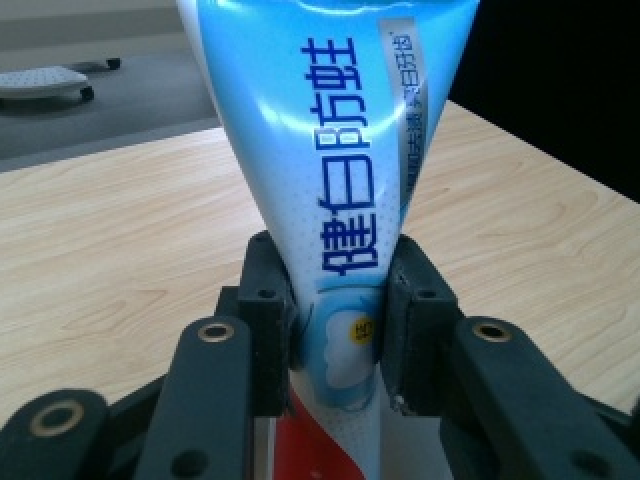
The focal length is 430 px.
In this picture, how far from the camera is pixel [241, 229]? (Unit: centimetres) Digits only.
31.7
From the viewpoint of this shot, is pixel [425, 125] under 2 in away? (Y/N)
N.
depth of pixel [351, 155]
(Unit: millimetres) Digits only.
78
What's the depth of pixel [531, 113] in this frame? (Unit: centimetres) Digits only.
84.3
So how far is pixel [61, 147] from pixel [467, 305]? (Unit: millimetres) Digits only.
1561
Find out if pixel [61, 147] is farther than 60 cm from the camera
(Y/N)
Y.
